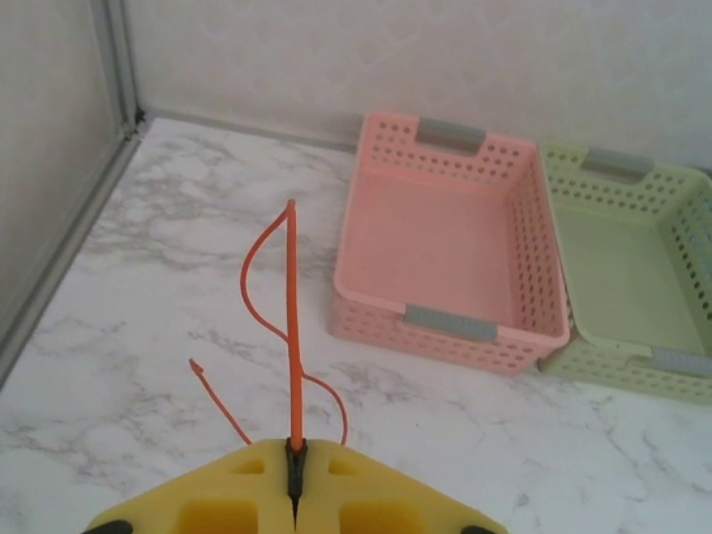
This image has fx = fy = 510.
<question>Planning a pinch grasp on the pink basket at pixel [449, 268]: how wide is it? (in millimeters) Reply in plain English.</question>
<answer>I'd put it at 232 millimeters.</answer>
<question>Please compute the straight-line distance between the pink basket at pixel [449, 268] and the green basket at pixel [631, 216]. (in millimeters) Reply in plain English.</question>
<answer>About 281 millimeters, straight-line.</answer>
<question>the depth at the pink basket at pixel [449, 268]? (in millimeters) Reply in plain English.</question>
<answer>Close to 574 millimeters.</answer>
<question>How far off is the green basket at pixel [631, 216] from whoever took this picture? (in millimeters) Reply in plain English.</question>
<answer>649 millimeters, roughly.</answer>
